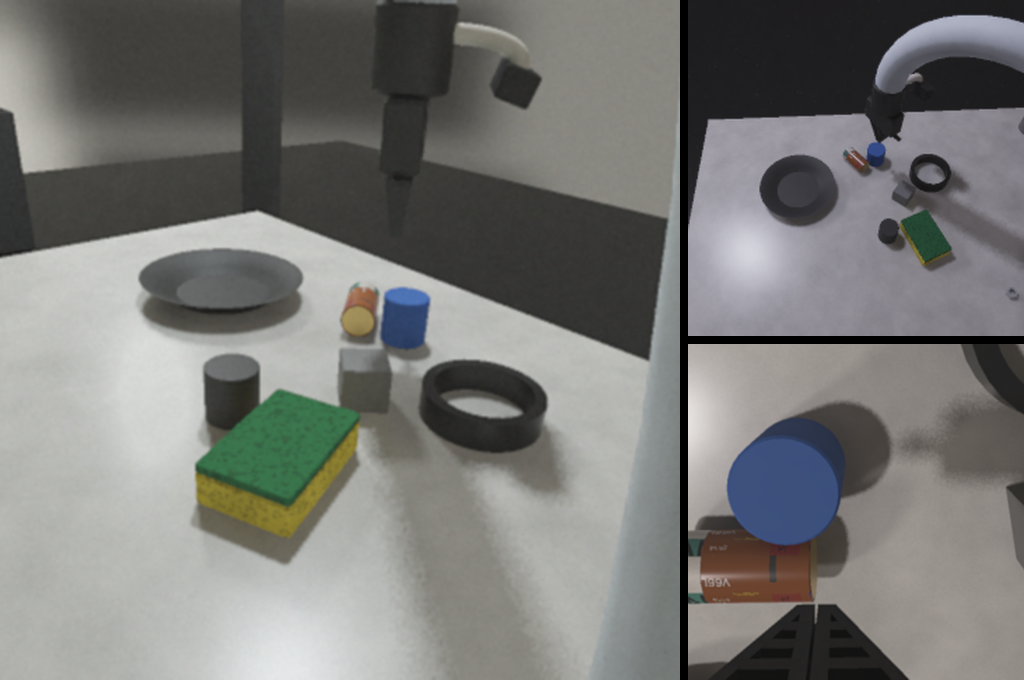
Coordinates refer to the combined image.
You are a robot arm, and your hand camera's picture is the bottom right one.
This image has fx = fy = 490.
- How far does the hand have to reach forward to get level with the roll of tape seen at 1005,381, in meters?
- That'd be 0.078 meters.
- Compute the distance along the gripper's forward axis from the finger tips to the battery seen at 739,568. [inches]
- 2.9 inches.
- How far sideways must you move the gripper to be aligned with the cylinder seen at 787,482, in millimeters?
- Best guess: 13 millimeters to the left.
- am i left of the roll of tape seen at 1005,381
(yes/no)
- yes
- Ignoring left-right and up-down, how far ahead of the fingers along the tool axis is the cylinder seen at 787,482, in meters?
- 0.061 meters in the pointing direction.
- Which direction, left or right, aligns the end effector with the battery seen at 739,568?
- The battery seen at 739,568? left.
